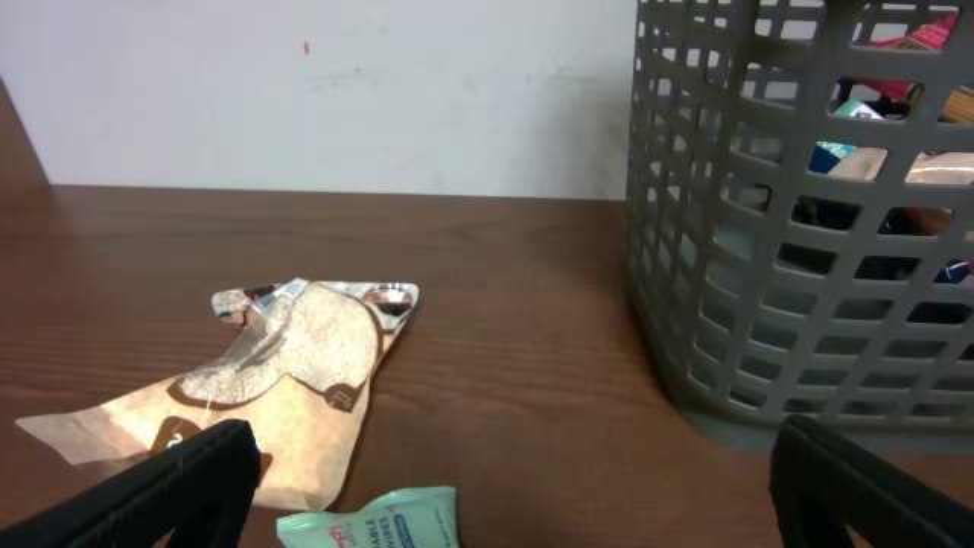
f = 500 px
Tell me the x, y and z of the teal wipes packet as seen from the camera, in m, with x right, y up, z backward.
-0.038, -0.112, -0.226
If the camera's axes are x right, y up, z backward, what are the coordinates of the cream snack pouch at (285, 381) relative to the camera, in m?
-0.129, -0.066, -0.310
